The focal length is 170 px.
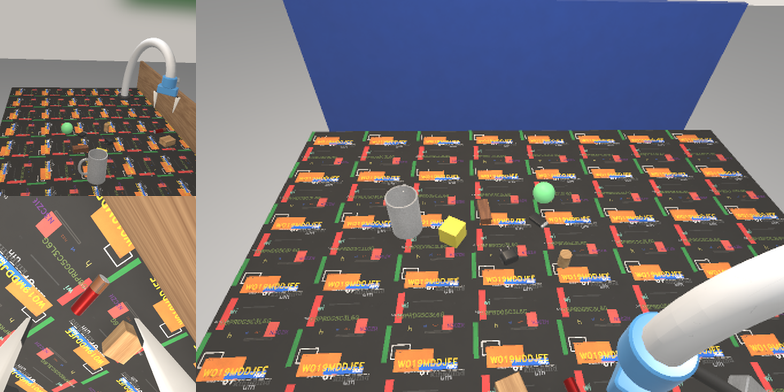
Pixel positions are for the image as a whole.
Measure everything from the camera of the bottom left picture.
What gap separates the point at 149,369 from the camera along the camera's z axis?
36.2cm

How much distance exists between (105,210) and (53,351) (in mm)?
261

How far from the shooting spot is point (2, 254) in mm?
235

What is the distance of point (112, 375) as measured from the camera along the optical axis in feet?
1.20

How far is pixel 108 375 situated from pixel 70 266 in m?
0.25

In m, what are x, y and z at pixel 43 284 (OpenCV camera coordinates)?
(-0.084, -0.015, 0.261)

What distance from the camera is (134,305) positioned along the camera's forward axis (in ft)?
0.94

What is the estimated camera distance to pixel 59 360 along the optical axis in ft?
1.12

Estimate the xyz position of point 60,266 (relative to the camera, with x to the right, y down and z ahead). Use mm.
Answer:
(-56, -40, 249)

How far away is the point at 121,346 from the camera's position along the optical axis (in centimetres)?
28.9

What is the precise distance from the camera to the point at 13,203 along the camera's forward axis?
20.7 centimetres

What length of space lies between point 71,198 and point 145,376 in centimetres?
35.6

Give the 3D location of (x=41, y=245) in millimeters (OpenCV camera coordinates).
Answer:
(-79, -67, 234)

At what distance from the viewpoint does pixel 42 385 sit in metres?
0.38

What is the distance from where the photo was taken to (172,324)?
309 mm
